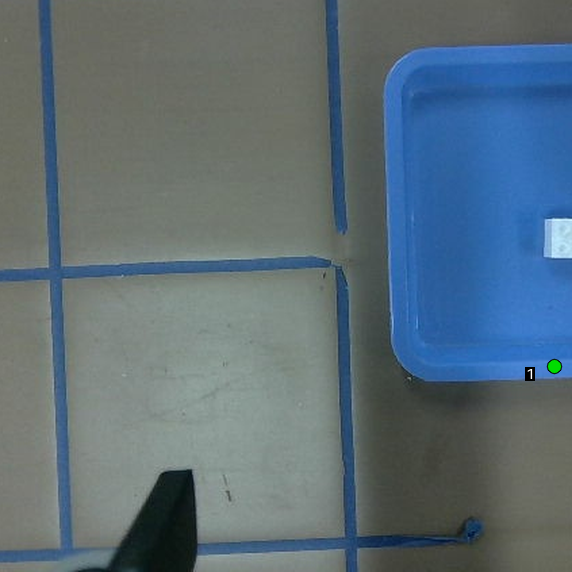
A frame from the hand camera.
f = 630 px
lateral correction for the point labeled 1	Right.
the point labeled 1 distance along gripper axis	337 millimetres.
